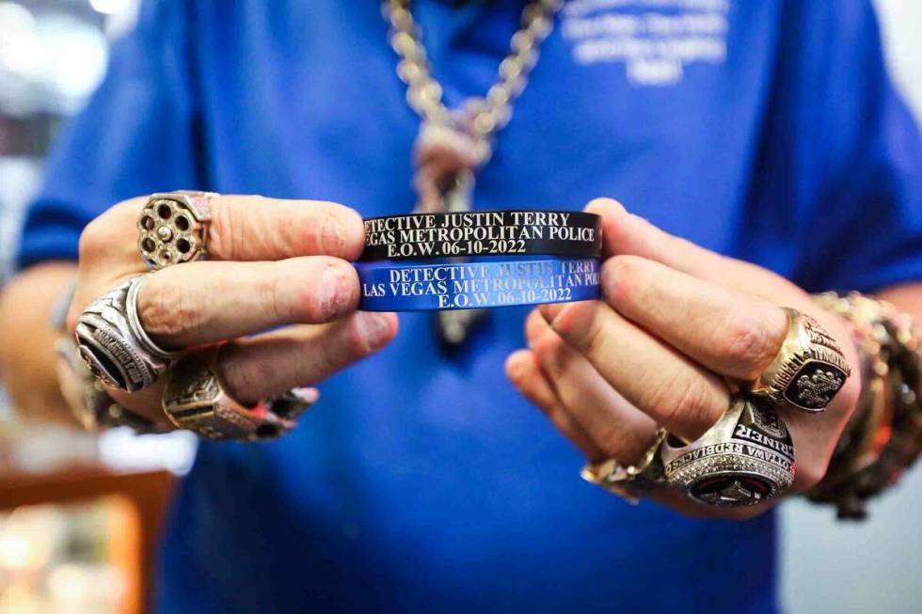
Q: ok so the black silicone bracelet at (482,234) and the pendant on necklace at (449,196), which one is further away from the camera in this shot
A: The pendant on necklace
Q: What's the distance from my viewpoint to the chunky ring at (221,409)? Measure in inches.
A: About 11.2 inches
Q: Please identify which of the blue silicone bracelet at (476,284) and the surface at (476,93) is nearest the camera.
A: The blue silicone bracelet at (476,284)
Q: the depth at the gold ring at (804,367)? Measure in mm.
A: About 273 millimetres
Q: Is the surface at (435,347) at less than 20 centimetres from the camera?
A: No
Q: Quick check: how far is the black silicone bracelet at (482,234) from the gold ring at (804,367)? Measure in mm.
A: About 88 millimetres
